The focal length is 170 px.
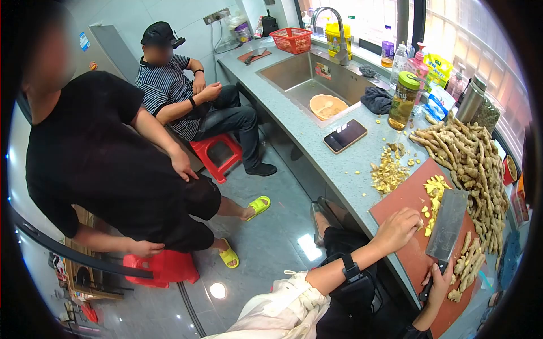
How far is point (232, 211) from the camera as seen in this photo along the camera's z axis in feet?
3.732

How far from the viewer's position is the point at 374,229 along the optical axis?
36.0 cm

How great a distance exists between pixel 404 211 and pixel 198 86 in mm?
1156

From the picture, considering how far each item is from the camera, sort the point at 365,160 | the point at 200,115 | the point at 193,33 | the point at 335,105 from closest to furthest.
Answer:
the point at 365,160 → the point at 335,105 → the point at 200,115 → the point at 193,33

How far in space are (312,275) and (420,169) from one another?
43.4 cm

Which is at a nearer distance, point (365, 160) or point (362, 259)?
point (362, 259)

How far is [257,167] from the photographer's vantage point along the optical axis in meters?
1.401

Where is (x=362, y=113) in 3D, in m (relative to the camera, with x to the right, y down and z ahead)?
(0.326, -0.188, 0.549)

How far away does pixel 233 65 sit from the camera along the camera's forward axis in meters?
1.044

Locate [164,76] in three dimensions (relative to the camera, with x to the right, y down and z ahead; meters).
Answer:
(-0.649, -0.538, 0.789)

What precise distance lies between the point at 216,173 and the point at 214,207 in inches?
25.13

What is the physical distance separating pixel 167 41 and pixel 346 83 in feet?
3.362

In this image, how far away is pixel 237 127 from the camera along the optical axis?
3.818 ft

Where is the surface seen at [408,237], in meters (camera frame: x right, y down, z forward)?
(0.308, 0.163, 0.278)

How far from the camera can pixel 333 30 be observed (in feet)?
2.121

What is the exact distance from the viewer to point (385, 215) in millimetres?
360

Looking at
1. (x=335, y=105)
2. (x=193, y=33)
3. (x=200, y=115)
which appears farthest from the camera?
(x=193, y=33)

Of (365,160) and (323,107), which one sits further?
(323,107)

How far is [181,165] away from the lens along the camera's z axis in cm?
59.6

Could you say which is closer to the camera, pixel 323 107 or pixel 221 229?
pixel 323 107

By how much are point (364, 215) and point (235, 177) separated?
1.242m

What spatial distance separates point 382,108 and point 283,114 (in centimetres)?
37.5

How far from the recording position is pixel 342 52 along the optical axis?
639 mm
